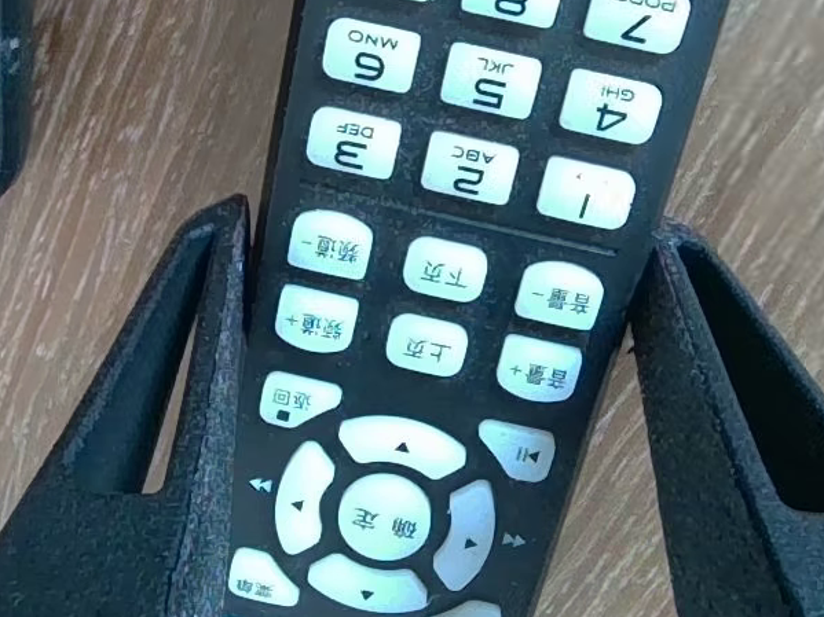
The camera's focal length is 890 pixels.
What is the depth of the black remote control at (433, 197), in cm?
10.8
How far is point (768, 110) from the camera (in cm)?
13.1
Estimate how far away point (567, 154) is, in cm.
10.5
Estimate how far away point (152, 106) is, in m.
0.151
